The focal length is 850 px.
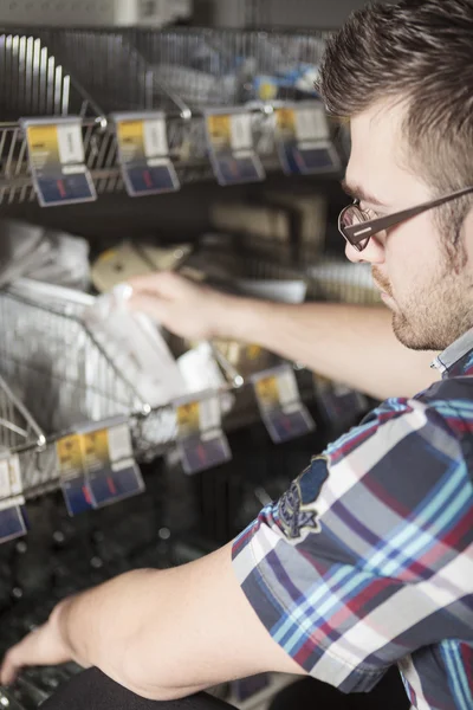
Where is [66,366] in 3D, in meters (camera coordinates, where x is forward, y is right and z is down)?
(1.56, -0.31, 0.02)

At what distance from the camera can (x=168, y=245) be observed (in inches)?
77.2

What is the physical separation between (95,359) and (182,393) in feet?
0.56

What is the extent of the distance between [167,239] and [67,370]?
0.71 m

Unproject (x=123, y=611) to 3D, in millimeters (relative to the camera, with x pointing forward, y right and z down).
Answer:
(1022, -137, 310)

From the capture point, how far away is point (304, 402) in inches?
85.0

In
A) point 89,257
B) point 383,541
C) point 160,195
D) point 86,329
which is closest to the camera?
point 383,541

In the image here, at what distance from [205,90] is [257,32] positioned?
7.0 inches

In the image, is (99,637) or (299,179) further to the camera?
(299,179)

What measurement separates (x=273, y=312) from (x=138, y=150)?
420mm

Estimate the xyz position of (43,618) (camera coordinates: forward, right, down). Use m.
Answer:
(1.64, -0.38, 0.51)

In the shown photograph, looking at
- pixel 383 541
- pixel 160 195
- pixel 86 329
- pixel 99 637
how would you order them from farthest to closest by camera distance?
pixel 160 195
pixel 86 329
pixel 99 637
pixel 383 541

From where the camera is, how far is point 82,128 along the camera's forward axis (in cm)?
141

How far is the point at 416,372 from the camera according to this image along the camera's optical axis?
4.98ft

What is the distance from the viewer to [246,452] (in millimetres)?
2285

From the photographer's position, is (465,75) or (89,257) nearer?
(465,75)

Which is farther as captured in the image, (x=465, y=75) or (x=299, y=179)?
(x=299, y=179)

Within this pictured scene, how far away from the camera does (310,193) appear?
6.92ft

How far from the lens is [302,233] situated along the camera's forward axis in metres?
2.06

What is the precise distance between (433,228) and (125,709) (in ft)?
2.24

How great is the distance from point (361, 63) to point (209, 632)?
63 centimetres

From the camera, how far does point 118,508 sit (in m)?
2.07

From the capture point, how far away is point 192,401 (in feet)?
4.85
